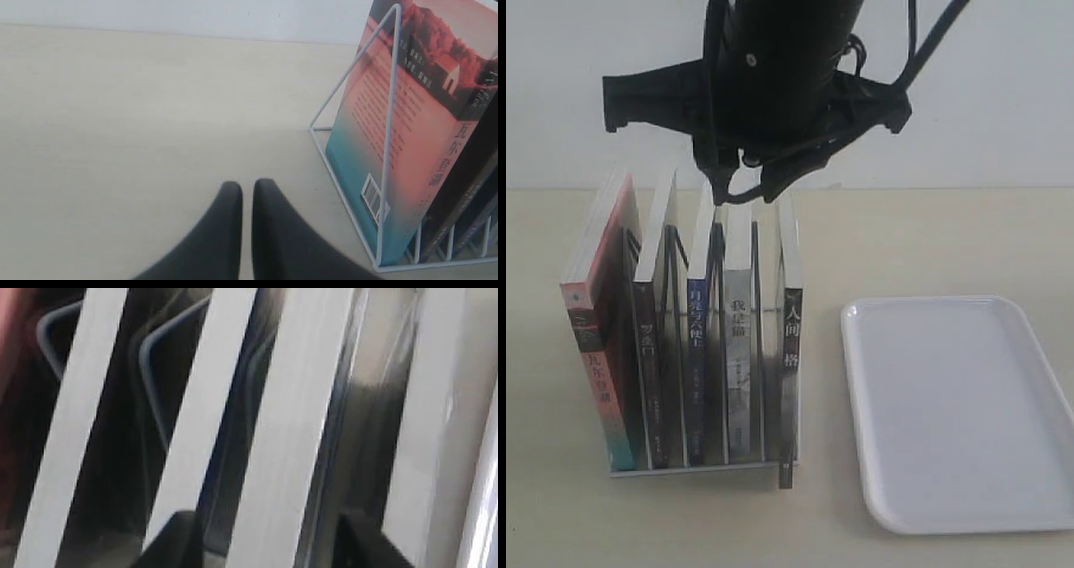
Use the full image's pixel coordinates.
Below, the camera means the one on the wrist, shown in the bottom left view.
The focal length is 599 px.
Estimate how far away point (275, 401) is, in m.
0.164
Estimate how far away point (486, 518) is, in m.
0.345
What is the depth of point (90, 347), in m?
0.192
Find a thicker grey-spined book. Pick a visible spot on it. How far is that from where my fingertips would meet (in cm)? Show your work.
Where the fingertips would meet: at (269, 554), depth ~ 12.0 cm
Thicker grey-spined book: at (306, 371), depth ~ 16.4 cm
Ahead = object depth - fingertip depth = 16.4 - 12.0 = 4.4 cm
Right of the fingertips ~ 1.0 cm
Down from the fingertips ~ -3.8 cm
Straight-line distance = sqrt(ahead**2 + right**2 + down**2) = sqrt(4.4**2 + 1.0**2 + (-3.8)**2) = 5.9 cm
